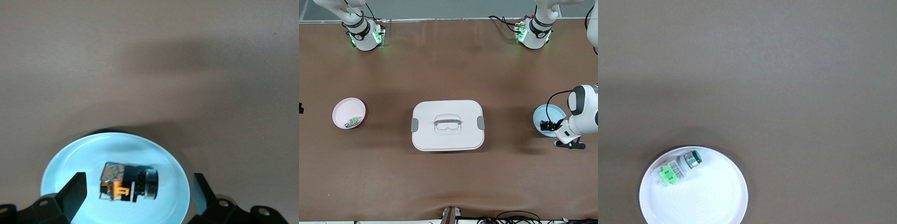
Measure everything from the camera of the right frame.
**Question:** From this vantage point, how far off is the plate at [697, 216], in meters?
**Answer:** The plate at [697, 216] sits about 0.531 m away.

**Question:** Which is nearer to the camera, would you say: the spot at [617, 83] or the spot at [797, 220]?
**Answer:** I'd say the spot at [617, 83].

**Question:** Estimate how far from the lens the spot at [616, 174] is. Give it in meters.
**Answer:** Around 0.505 m.

**Question:** How far is the spot at [797, 220] from the plate at [697, 216], in meters?
**Answer:** roughly 0.179 m

**Question:** Work out how far the spot at [881, 22] is from the camera's viewpoint. Give it in meters.
**Answer:** I'd estimate 0.525 m.

